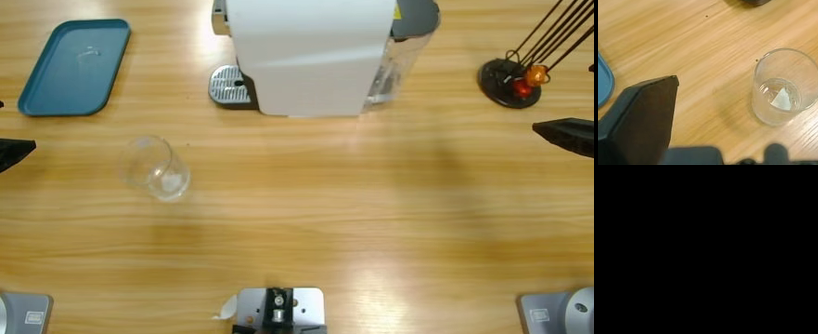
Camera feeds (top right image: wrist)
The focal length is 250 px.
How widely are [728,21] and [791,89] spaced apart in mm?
136

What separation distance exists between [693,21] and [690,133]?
160mm

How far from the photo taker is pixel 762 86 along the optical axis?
32.6 centimetres

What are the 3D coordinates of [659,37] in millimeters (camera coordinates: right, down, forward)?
(-64, -61, 366)

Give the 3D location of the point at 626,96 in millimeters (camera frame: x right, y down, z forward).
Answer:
(-28, 5, 97)

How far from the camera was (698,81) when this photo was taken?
34.0 centimetres

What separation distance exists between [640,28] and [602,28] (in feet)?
0.16

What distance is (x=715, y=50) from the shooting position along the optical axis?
353 millimetres

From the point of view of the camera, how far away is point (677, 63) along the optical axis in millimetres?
351

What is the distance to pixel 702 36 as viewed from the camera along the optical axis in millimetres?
362

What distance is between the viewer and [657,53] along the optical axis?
0.36 m

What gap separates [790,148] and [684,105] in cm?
14.7

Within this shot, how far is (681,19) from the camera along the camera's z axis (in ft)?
1.23

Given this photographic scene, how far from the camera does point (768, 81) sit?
1.082 ft

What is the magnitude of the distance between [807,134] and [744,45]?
0.502 ft

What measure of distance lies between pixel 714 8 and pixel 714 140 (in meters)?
0.19

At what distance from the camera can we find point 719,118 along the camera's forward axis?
1.049 feet

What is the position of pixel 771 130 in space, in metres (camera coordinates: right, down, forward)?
(0.080, 0.063, 0.308)
